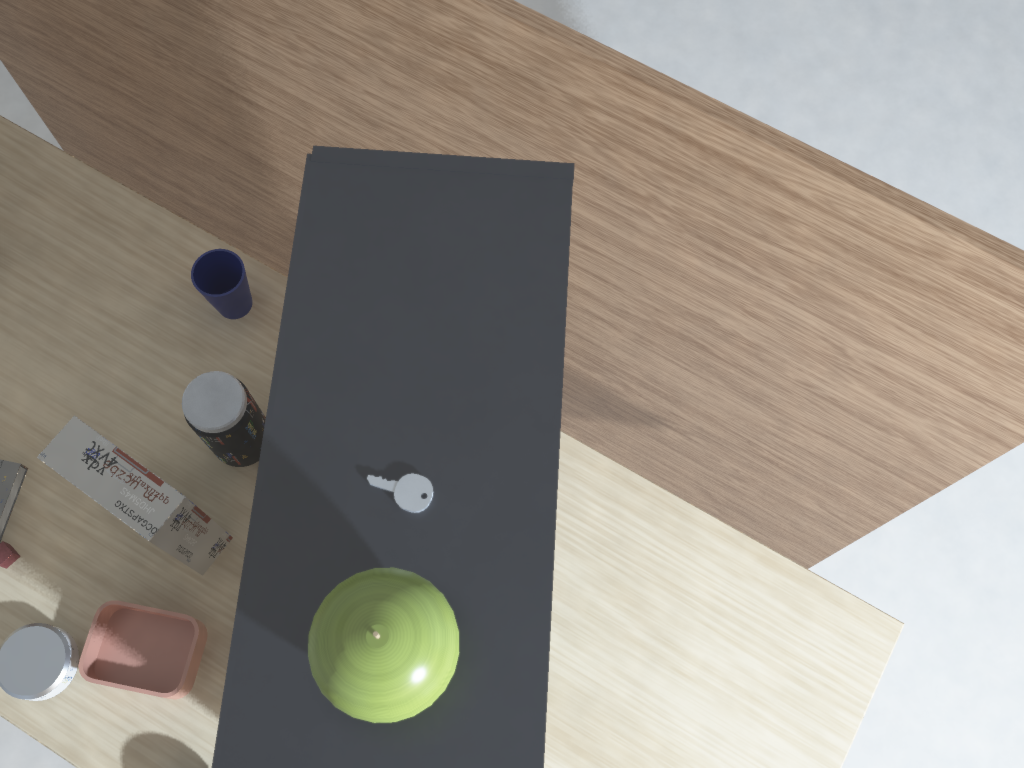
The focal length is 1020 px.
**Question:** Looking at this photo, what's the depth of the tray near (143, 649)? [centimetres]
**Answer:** 119.7 cm.

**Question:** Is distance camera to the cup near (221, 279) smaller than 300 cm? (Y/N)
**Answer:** Y.

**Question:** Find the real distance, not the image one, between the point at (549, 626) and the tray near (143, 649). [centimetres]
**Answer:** 77.5 cm.

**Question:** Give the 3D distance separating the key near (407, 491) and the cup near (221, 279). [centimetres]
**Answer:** 81.1 cm.

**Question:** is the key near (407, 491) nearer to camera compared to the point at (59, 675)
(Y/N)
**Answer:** Y.

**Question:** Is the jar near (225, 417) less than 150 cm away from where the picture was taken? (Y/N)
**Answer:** Y.

